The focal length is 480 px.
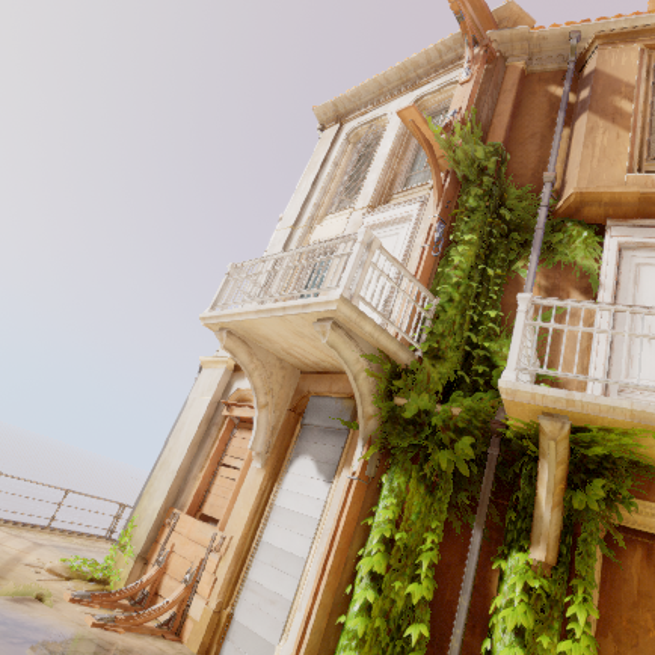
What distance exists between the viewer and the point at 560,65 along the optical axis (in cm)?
940

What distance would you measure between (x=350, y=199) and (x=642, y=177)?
636 centimetres

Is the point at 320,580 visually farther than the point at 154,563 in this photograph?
No

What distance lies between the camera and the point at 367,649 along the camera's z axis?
18.2 ft

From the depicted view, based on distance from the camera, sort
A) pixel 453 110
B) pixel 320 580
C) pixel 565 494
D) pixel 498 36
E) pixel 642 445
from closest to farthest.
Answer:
pixel 642 445 < pixel 565 494 < pixel 320 580 < pixel 453 110 < pixel 498 36

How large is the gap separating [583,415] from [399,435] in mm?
2570

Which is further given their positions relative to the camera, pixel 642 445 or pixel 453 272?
pixel 453 272

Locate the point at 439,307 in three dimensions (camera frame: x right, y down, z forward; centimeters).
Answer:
(177, -33, 741)

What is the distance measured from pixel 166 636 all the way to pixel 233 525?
5.70 feet

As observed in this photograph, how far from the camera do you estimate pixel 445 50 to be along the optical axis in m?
11.2

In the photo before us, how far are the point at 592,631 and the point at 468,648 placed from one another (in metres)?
1.39

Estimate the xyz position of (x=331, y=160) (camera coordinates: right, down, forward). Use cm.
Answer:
(14, -463, 1320)

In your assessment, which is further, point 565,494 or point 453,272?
point 453,272

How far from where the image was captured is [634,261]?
6.81m

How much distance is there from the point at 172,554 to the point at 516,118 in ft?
34.7

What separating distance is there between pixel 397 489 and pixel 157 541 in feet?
18.4

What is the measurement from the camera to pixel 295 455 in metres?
8.51

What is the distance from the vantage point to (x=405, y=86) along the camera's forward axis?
12.2 meters

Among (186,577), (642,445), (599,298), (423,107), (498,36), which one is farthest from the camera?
(423,107)

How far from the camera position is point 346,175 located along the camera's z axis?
1265 centimetres

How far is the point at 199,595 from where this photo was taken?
26.6 ft

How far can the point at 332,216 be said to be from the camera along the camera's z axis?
12.1m

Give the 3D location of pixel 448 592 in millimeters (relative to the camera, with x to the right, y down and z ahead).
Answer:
(1511, 3240, 5953)
